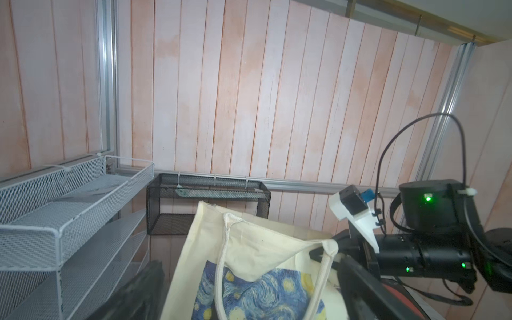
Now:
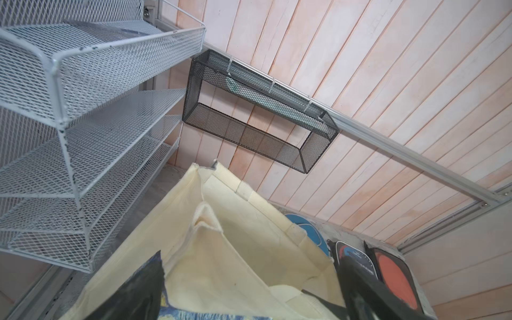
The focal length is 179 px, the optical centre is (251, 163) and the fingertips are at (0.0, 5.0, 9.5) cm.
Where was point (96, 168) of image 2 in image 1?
[77, 297]
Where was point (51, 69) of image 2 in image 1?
[59, 236]
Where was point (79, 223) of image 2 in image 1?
out of view
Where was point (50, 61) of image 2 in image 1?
[58, 231]
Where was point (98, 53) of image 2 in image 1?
[84, 215]
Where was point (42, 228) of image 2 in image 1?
out of view
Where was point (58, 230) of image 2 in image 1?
out of view
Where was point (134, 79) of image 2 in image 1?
[105, 219]
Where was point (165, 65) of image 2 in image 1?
[126, 200]
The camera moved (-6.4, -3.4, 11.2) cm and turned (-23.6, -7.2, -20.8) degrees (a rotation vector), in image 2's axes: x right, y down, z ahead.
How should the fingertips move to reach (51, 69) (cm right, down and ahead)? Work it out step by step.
In image 1: (59, 236)
Lens distortion: small
Without the rotation = (59, 236) rotated by (23.6, 7.2, 20.8) degrees = (103, 97)
Disparity in x = 103 - 51 = 52 px
Pixels from centre = 103 - 251 = -148 px
Depth = (focal length * move right - pixels from centre * move ahead) / disparity = (179 * (-6.4) - (-148) * 11.2) / 52 = (-1145.6 - (-1657.6)) / 52 = 512 / 52 = 9.8 cm
Right of the camera ~ -10.9 cm
Down from the camera ~ -4.9 cm
Offset = (right, down, depth) - fingertips = (-10.9, -4.9, 9.8) - (0.0, 5.0, 9.5) = (-10.9, -9.9, 0.3) cm
If I closed now, would that point be between the fingertips? no
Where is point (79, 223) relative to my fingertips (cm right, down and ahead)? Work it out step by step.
In image 1: out of view, so can't triangulate
Depth by eye ~ 21.0 cm
Right of the camera ~ -20.2 cm
Down from the camera ~ 6.5 cm
Offset = (right, down, depth) - fingertips = (-20.2, 6.5, 21.0) - (0.0, 5.0, 9.5) = (-20.2, 1.5, 11.5) cm
If I closed now, would that point be between the fingertips? no
